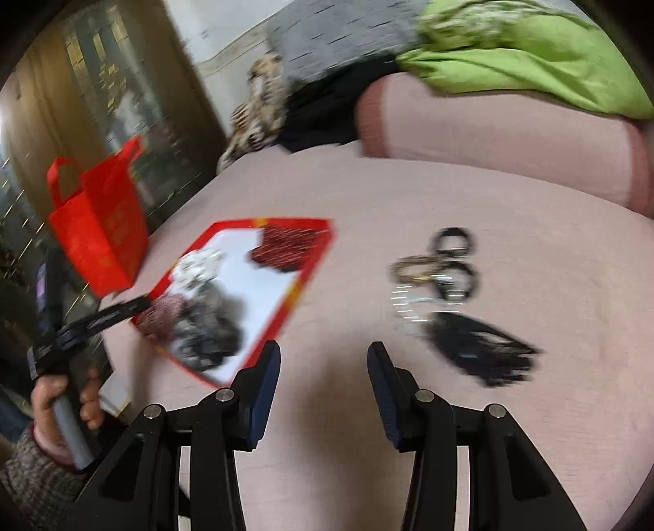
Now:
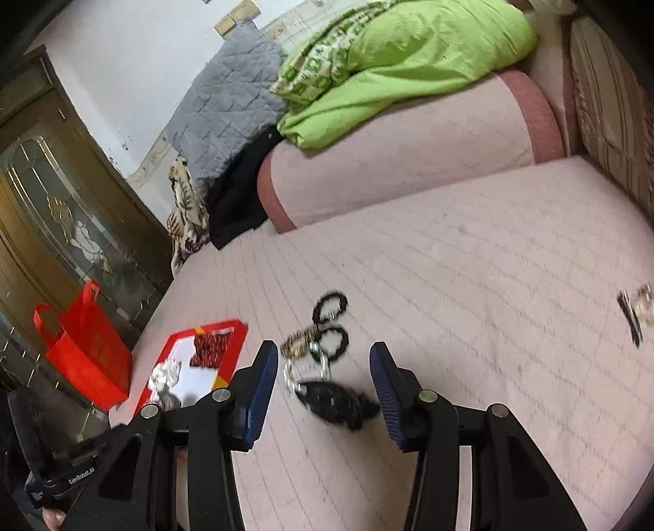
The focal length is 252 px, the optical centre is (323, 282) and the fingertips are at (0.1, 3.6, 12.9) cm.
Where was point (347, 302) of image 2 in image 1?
[475, 245]
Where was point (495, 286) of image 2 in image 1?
[604, 289]
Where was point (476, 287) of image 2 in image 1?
[587, 282]
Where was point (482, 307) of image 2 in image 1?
[593, 301]
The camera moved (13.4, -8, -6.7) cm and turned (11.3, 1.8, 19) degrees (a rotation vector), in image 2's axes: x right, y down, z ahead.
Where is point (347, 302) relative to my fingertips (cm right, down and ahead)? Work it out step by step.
In image 1: (475, 245)
Lens distortion: too large to triangulate
Estimated depth ≈ 36.1 cm
Right of the camera = (x − centre x) × depth ÷ focal length = (347 − 323) × 36.1 ÷ 252 = 3.4 cm
Down from the camera = (y − centre y) × depth ÷ focal length = (302 − 282) × 36.1 ÷ 252 = 2.9 cm
From the fingertips = (right, down, depth) − fingertips = (3.4, 2.9, 36.1) − (0.1, 3.6, 12.9) = (3.3, -0.7, 23.2) cm
Is that point where the fingertips would close? no
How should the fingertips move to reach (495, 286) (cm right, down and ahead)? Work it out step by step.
In image 1: (604, 289)
Lens distortion: too large to triangulate
Estimated depth ≈ 24.4 cm
Right of the camera ≈ 20.1 cm
Down from the camera ≈ 0.5 cm
From the fingertips = (right, down, depth) − fingertips = (20.1, 0.5, 24.4) − (0.1, 3.6, 12.9) = (20.0, -3.1, 11.5) cm
Is that point where the fingertips would close? no
